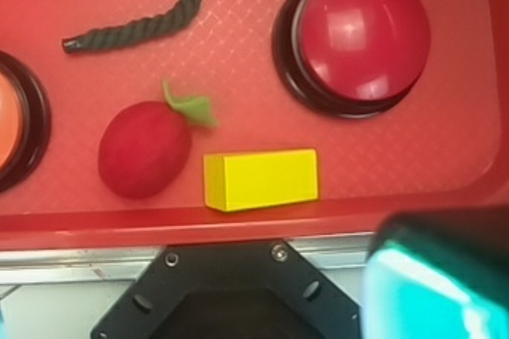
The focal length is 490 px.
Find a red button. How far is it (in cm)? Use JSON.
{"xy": [360, 33], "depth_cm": 25.5}
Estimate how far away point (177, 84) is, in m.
0.289
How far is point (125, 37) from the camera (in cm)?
28.5
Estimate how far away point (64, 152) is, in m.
0.283
